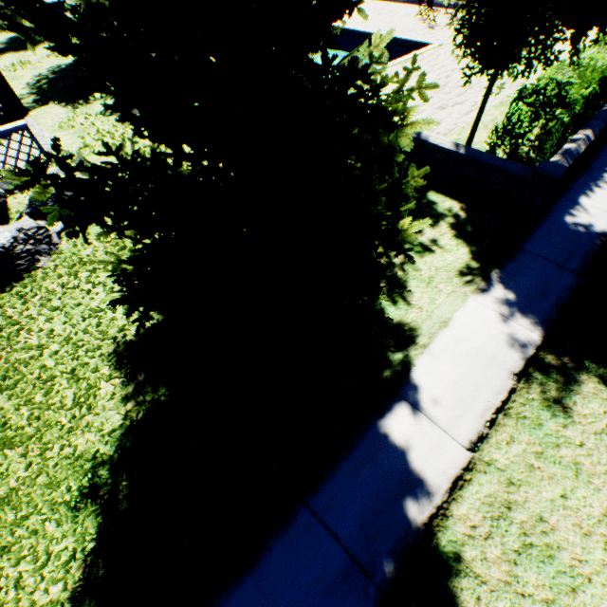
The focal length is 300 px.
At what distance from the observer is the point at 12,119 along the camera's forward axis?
10.7m

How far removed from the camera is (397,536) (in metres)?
3.22

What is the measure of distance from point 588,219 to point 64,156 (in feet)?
28.4

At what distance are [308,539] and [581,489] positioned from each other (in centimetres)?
311

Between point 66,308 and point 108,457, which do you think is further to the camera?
point 66,308

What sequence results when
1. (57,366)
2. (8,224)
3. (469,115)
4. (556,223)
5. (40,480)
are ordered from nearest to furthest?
(40,480) < (57,366) < (556,223) < (8,224) < (469,115)

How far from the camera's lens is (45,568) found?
10.6 ft

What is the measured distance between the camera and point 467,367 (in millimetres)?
4355

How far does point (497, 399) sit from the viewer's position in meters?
4.06

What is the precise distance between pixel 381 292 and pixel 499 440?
2.64m

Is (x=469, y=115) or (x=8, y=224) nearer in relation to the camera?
(x=8, y=224)

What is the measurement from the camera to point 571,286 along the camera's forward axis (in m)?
5.18

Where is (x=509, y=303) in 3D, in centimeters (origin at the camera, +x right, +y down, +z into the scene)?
(341, -1, 502)

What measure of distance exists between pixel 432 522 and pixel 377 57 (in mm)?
5294

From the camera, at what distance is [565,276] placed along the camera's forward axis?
5.32 metres

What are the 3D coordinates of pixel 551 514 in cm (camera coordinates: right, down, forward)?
(269, 229, 329)

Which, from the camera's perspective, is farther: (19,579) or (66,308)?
(66,308)

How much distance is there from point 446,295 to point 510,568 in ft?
11.8

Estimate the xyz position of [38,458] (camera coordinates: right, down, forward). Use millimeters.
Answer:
(-3378, 1976, 3867)

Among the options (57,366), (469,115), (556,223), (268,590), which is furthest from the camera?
(469,115)

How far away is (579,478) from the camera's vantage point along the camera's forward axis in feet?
11.4

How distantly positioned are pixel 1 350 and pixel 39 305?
888 millimetres

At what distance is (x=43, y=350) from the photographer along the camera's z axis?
4.84 meters
